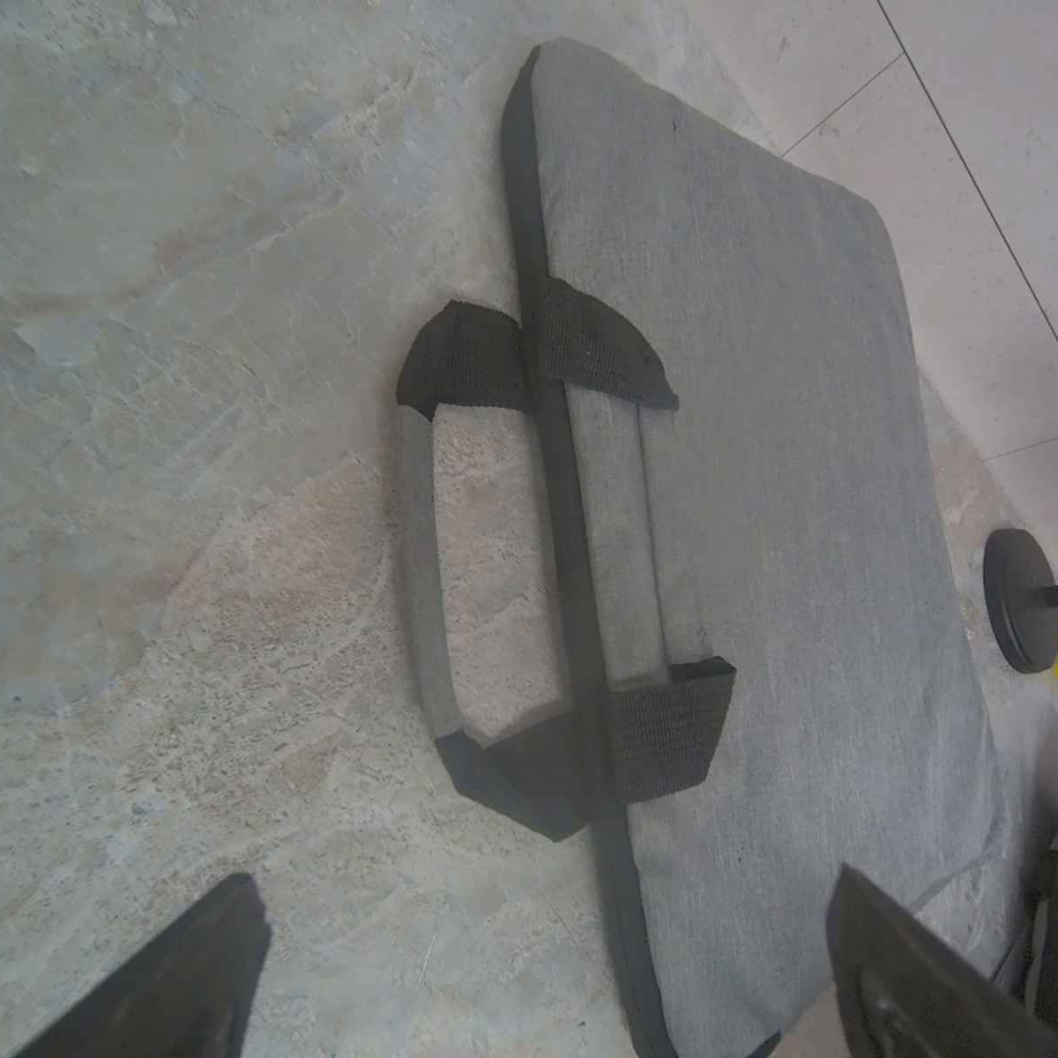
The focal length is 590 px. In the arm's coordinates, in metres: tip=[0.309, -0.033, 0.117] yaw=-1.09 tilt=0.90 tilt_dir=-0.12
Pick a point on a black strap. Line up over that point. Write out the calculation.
Black strap: pixel (670, 718)
Where the gripper would land: (354, 796)
Error right in the image ≈ 0.098 m
Error up in the image ≈ 0.020 m
Image right, in the arm's axes = (cos(yaw), sin(yaw)) = (cos(-1.09), sin(-1.09)) = (0.462, -0.887)
Image up, in the arm's axes = (-sin(yaw), cos(yaw)) = (0.887, 0.462)
Move = error right × image right + error up × image up = 0.098 × (0.462, -0.887) + 0.020 × (0.887, 0.462) = (0.063, -0.078) m
New position = tip + move = (0.309, -0.033) + (0.063, -0.078) = (0.372, -0.111) m
Length of the move = √(0.063² + (-0.078)²) = 0.100 m
Lined up before moving (within 0.02 m)? 0.100 ≥ 0.02, so no
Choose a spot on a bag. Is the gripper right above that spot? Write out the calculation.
Bag: pixel (770, 743)
Where the gripper would land: (354, 796)
Error right in the image ≈ 0.152 m
Error up in the image ≈ 0.009 m
Image right, in the arm's axes = (cos(yaw), sin(yaw)) = (cos(-1.09), sin(-1.09)) = (0.462, -0.887)
Image up, in the arm's axes = (-sin(yaw), cos(yaw)) = (0.887, 0.462)
Move = error right × image right + error up × image up = 0.152 × (0.462, -0.887) + 0.009 × (0.887, 0.462) = (0.078, -0.131) m
New position = tip + move = (0.309, -0.033) + (0.078, -0.131) = (0.387, -0.164) m
Length of the move = √(0.078² + (-0.131)²) = 0.152 m
Lined up (within 0.02 m)? 0.152 ≥ 0.02, so no
